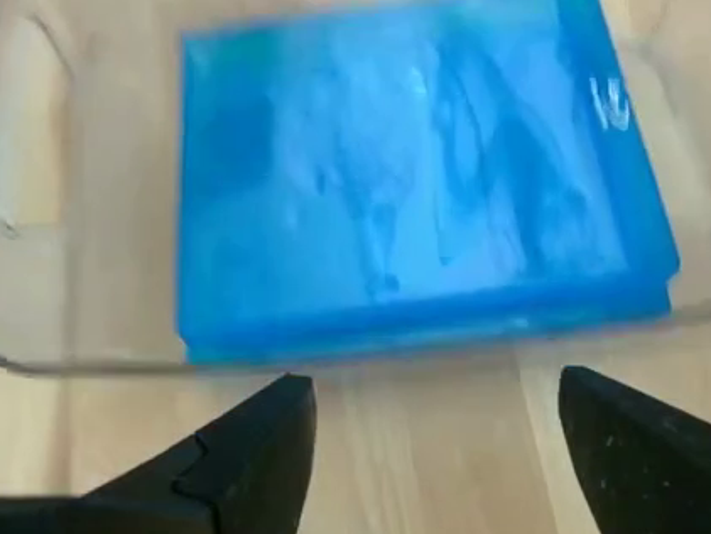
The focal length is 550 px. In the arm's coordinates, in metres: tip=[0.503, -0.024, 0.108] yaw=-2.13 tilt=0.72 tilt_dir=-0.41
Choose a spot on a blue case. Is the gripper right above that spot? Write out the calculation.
Blue case: pixel (421, 207)
Where the gripper would land: (452, 439)
Error right in the image ~ -0.007 m
Error up in the image ~ 0.073 m
Image right, in the arm's axes = (cos(yaw), sin(yaw)) = (cos(-2.13), sin(-2.13)) = (-0.531, -0.848)
Image up, in the arm's axes = (-sin(yaw), cos(yaw)) = (0.848, -0.531)
Move = error right * image right + error up * image up = -0.007 * (-0.531, -0.848) + 0.073 * (0.848, -0.531) = (0.066, -0.033) m
Target = tip + move = (0.503, -0.024) + (0.066, -0.033) = (0.569, -0.057) m
Length of the move = sqrt(0.066**2 + (-0.033)**2) = 0.074 m
Lined up (within 0.02 m)? 0.074 >= 0.02, so no
